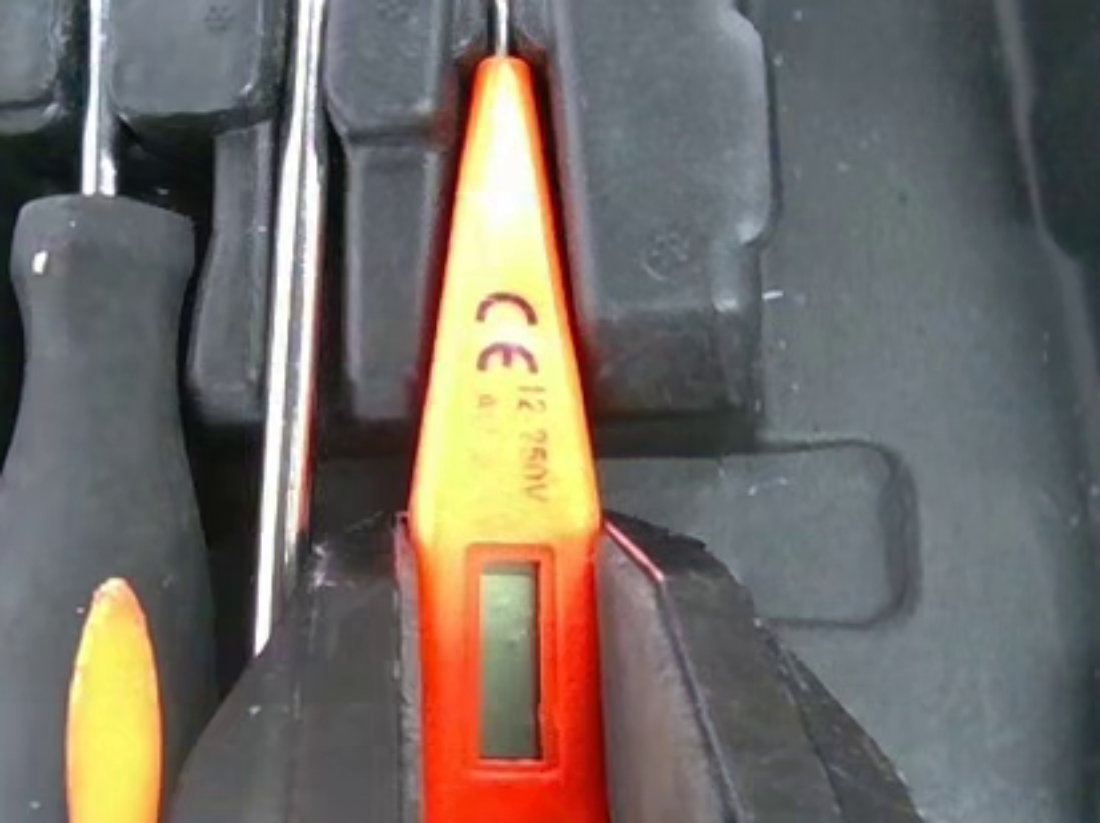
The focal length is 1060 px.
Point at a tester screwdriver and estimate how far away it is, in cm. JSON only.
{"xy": [504, 520], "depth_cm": 9.0}
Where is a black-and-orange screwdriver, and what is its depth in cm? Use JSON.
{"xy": [78, 728], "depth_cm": 9.2}
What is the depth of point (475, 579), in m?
0.089
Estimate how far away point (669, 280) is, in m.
0.093
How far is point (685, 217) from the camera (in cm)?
9.5
